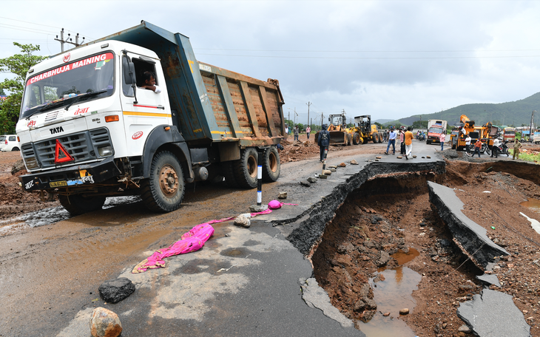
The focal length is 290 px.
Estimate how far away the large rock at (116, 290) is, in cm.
251.5
